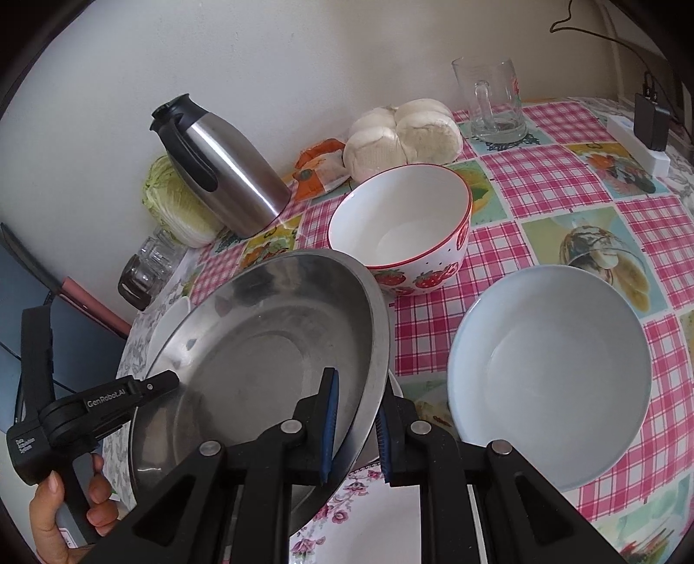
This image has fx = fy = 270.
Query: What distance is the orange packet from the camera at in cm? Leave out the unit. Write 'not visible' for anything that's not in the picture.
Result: 34
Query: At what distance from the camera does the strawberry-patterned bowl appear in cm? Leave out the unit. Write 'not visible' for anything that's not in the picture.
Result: 25
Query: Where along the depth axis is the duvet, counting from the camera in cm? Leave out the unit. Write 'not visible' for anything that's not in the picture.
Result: not visible
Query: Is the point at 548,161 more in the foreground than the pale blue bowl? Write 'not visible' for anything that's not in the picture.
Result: no
